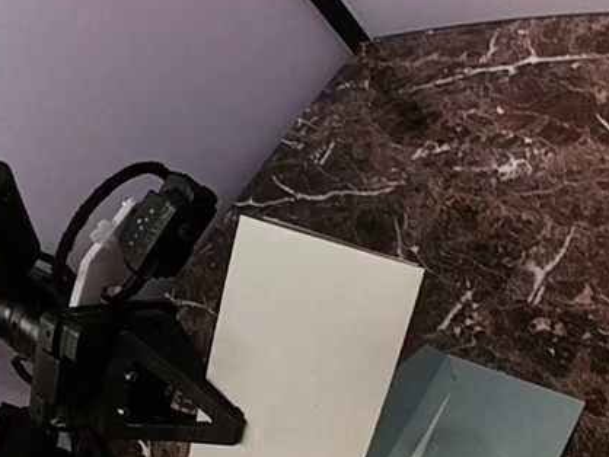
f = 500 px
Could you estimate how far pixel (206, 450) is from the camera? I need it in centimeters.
23.2 cm.
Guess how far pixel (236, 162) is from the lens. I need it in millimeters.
747 mm.
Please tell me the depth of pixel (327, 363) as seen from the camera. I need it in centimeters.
20.6 cm.
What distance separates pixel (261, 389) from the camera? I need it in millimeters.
219 mm.
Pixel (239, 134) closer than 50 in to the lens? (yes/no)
Yes.
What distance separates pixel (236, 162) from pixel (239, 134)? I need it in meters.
0.042 m.
